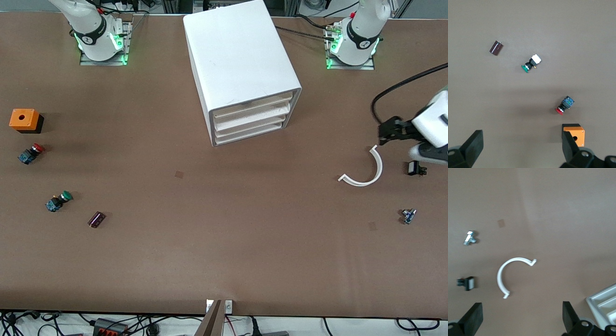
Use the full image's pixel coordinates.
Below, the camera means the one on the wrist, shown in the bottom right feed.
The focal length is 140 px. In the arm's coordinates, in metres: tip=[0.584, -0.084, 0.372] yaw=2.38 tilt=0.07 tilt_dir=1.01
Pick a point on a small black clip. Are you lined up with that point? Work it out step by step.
Small black clip: pixel (467, 282)
Spot straight below the gripper: (527, 253)
Offset right in the image ≈ -0.235 m
Offset up in the image ≈ -0.101 m
Image right, in the arm's axes = (cos(yaw), sin(yaw)) = (cos(2.38), sin(2.38)) = (-0.724, 0.690)
Image up, in the arm's axes = (-sin(yaw), cos(yaw)) = (-0.690, -0.724)
Move = offset right × image right + offset up × image up = -0.235 × (-0.724, 0.690) + (-0.101) × (-0.690, -0.724) = (0.240, -0.089) m
Target = tip + move = (0.584, -0.084) + (0.240, -0.089) = (0.824, -0.173) m
Length of the move = √(0.240² + (-0.089)²) = 0.256 m
Lined up (within 0.02 m)? 0.256 ≥ 0.02, so no
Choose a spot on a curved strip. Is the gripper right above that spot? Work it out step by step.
Curved strip: pixel (499, 277)
Spot straight below the gripper: (527, 253)
Offset right in the image ≈ -0.113 m
Offset up in the image ≈ -0.089 m
Image right, in the arm's axes = (cos(yaw), sin(yaw)) = (cos(2.38), sin(2.38)) = (-0.724, 0.690)
Image up, in the arm's axes = (-sin(yaw), cos(yaw)) = (-0.690, -0.724)
Move = offset right × image right + offset up × image up = -0.113 × (-0.724, 0.690) + (-0.089) × (-0.690, -0.724) = (0.143, -0.014) m
Target = tip + move = (0.584, -0.084) + (0.143, -0.014) = (0.727, -0.098) m
Length of the move = √(0.143² + (-0.014)²) = 0.144 m
Lined up (within 0.02 m)? 0.144 ≥ 0.02, so no
